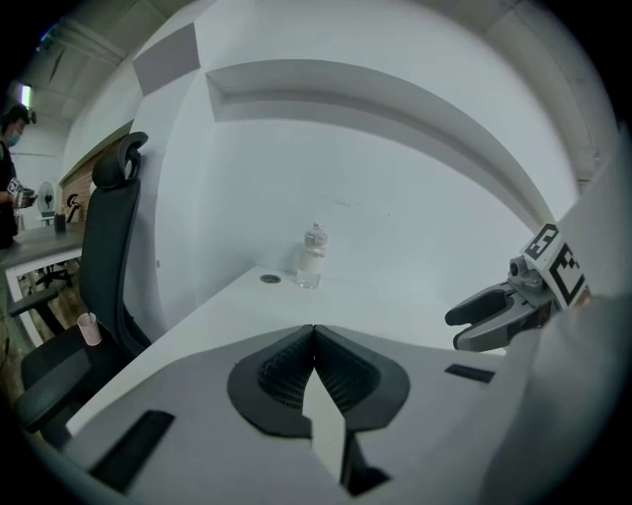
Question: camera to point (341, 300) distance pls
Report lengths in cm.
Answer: 40.8 centimeters

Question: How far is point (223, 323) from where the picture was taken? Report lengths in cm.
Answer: 23.0 centimeters

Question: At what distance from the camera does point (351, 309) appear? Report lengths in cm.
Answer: 37.1 centimeters

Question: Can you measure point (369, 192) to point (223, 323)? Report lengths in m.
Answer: 0.521 meters

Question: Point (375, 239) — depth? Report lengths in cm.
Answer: 48.8 centimeters

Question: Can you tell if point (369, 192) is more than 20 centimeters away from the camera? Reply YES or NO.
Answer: YES

